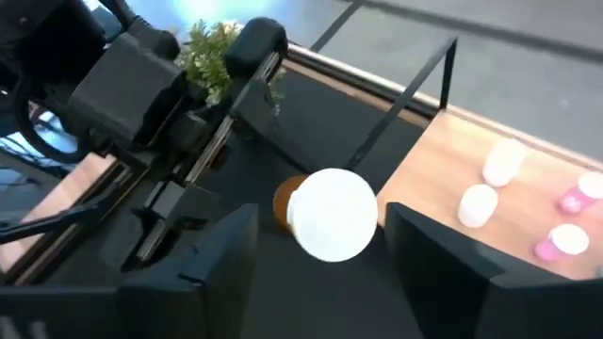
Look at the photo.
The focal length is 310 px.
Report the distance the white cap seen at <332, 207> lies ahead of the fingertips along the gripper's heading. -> 0.031 m
